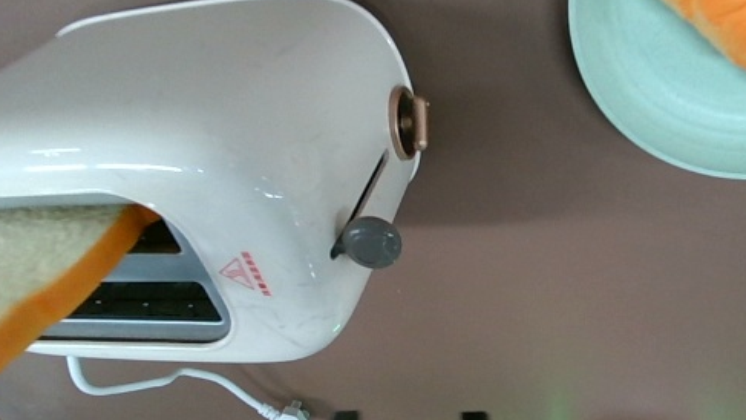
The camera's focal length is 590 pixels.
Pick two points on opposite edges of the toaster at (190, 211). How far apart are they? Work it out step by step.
True size ≈ 19.3 cm
Opposite edges: (190, 2), (190, 360)
Size in pixels = 360 - 2 = 358 px
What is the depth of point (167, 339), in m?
0.28
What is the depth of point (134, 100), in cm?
23.1
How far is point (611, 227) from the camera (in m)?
0.39
